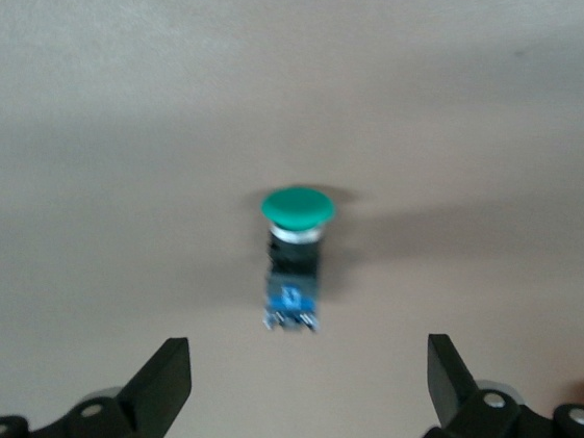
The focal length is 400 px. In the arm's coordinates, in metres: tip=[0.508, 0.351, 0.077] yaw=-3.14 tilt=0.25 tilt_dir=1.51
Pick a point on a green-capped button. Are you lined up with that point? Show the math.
Green-capped button: pixel (297, 208)
Spot straight below the gripper: (318, 274)
Gap right in the image ~ -0.010 m
Gap up in the image ~ 0.036 m
Image right, in the arm's axes = (cos(yaw), sin(yaw)) = (cos(-3.14), sin(-3.14)) = (-1.000, -0.002)
Image up, in the arm's axes = (-sin(yaw), cos(yaw)) = (0.002, -1.000)
Move = gap right * image right + gap up * image up = -0.010 * (-1.000, -0.002) + 0.036 * (0.002, -1.000) = (0.010, -0.036) m
Goal = tip + move = (0.508, 0.351) + (0.010, -0.036) = (0.518, 0.315) m
Length of the move = sqrt(0.010**2 + (-0.036)**2) = 0.037 m
Lined up (within 0.02 m)? 0.037 >= 0.02, so no
